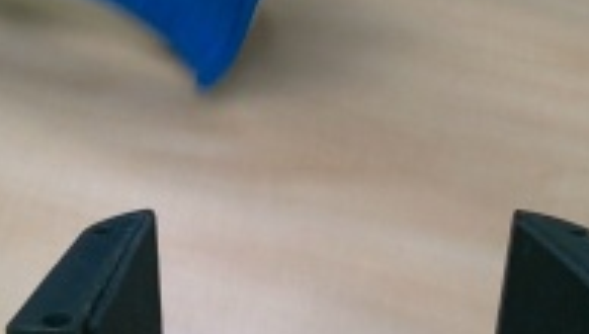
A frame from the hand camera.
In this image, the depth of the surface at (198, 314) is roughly 16.6 cm.
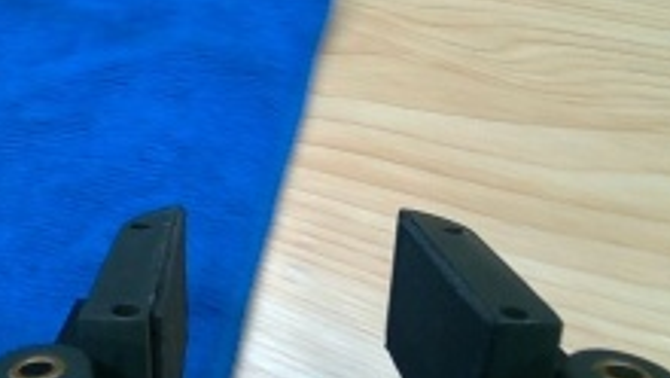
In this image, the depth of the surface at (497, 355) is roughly 7.6 cm.
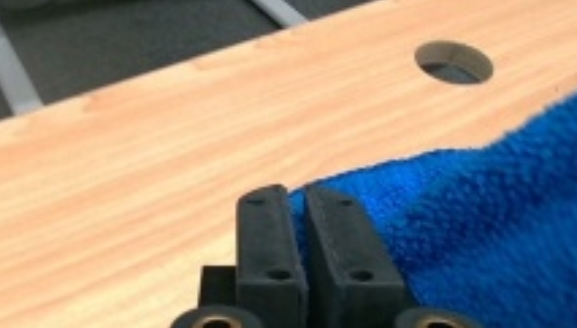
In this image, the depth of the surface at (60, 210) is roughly 26.9 cm.
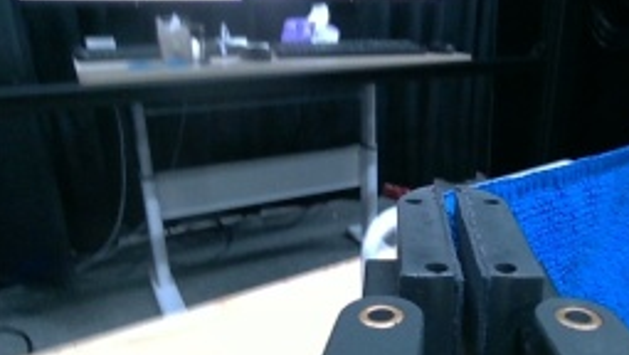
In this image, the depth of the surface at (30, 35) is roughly 179.8 cm.
